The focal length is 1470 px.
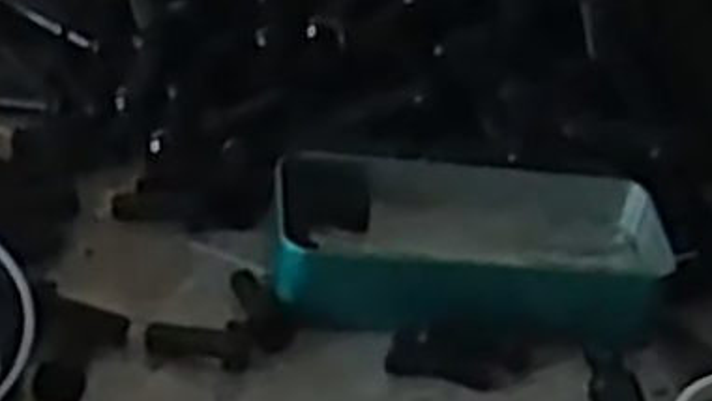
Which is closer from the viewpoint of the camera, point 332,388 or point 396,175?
point 332,388

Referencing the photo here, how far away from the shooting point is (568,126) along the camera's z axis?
2.146 feet

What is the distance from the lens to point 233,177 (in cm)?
63.8

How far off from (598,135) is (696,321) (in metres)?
0.092

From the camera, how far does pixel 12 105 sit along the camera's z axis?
65.3 cm

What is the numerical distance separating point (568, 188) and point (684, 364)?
0.091 metres

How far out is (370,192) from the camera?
2.006 ft

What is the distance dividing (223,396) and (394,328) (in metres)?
0.071

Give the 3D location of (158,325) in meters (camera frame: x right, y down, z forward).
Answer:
(-0.074, 0.047, 0.546)

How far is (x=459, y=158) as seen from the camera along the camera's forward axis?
0.624 meters

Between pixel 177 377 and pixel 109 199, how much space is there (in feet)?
0.353

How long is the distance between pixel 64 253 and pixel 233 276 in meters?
0.069

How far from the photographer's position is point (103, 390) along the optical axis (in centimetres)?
52.5

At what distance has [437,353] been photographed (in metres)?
0.561

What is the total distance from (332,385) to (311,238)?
0.066 meters

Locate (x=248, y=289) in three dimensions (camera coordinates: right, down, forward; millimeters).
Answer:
(-42, 35, 571)

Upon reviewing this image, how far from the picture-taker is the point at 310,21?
2.305 feet

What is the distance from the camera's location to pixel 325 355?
21.97 inches

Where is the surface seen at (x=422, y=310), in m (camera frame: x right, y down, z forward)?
(0.025, 0.042, 0.563)
